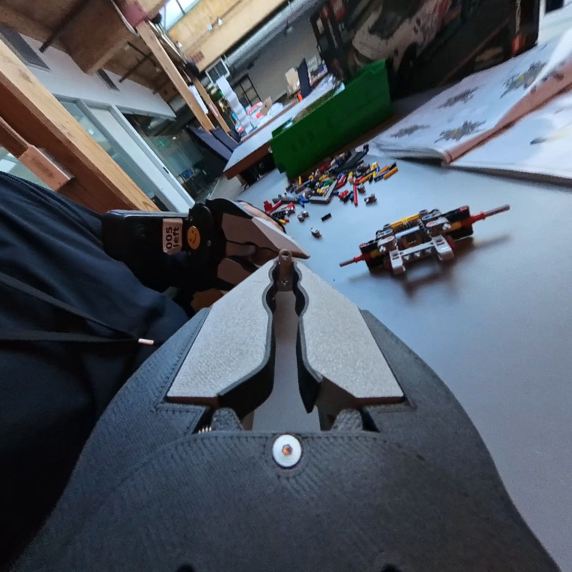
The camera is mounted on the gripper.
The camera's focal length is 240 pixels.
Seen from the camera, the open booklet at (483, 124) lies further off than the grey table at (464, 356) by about 144 millimeters.
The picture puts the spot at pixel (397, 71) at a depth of 564 millimeters.
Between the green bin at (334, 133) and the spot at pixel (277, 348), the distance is 543 millimeters.
